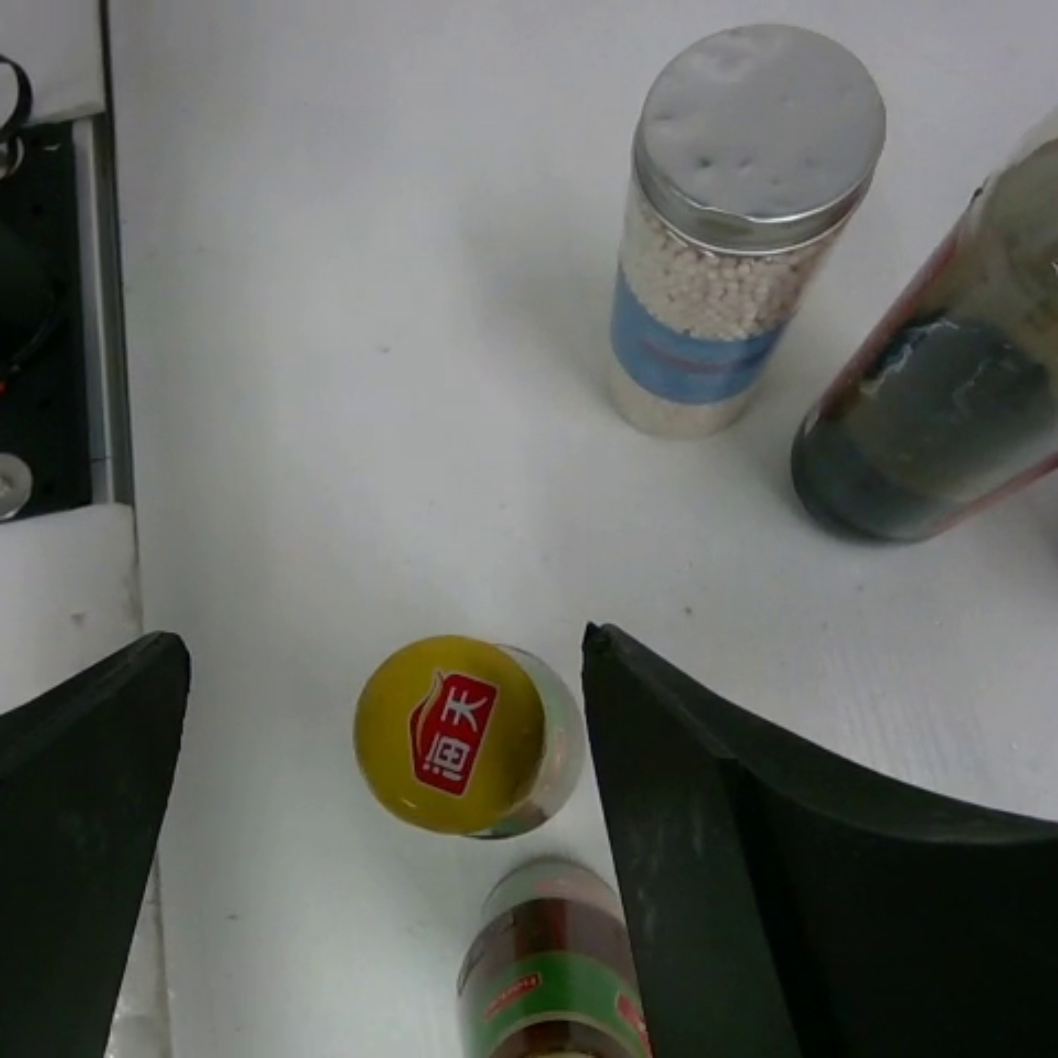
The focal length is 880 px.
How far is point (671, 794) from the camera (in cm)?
9.9
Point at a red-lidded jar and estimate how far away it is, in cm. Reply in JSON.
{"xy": [549, 990], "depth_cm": 17.7}
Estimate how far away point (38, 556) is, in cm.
36.8
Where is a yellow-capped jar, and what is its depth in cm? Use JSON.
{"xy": [470, 739], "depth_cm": 14.3}
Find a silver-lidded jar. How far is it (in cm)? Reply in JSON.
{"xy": [759, 133], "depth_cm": 20.6}
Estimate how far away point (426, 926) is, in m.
0.312
